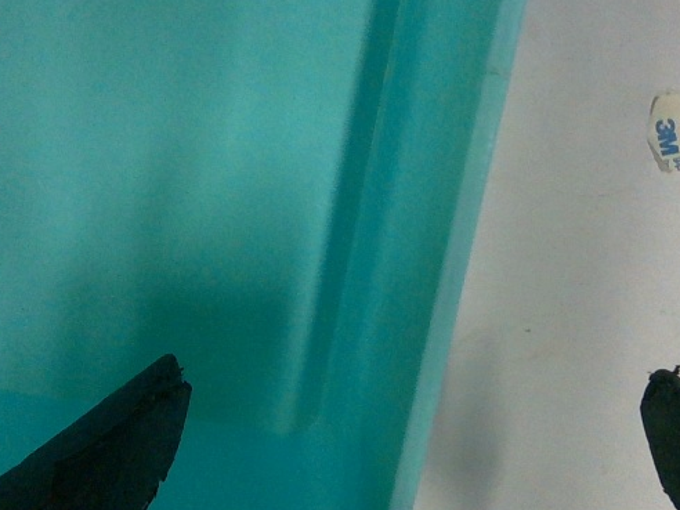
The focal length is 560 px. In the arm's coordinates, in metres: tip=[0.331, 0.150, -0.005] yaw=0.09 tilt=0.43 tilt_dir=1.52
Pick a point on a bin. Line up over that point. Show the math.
Bin: at (161, 112)
Going straight down, the gripper lands at: (415, 376)
Error right in the image ~ -0.070 m
Error up in the image ~ 0.059 m
Image right, in the arm's axes = (cos(yaw), sin(yaw)) = (cos(0.09), sin(0.09)) = (0.996, 0.090)
Image up, in the arm's axes = (-sin(yaw), cos(yaw)) = (-0.090, 0.996)
Move = error right * image right + error up * image up = -0.070 * (0.996, 0.090) + 0.059 * (-0.090, 0.996) = (-0.075, 0.052) m
Target = tip + move = (0.331, 0.150) + (-0.075, 0.052) = (0.256, 0.202) m
Length of the move = sqrt((-0.075)**2 + 0.052**2) = 0.091 m
Lined up before the move (within 0.02 m)? 0.091 >= 0.02, so no
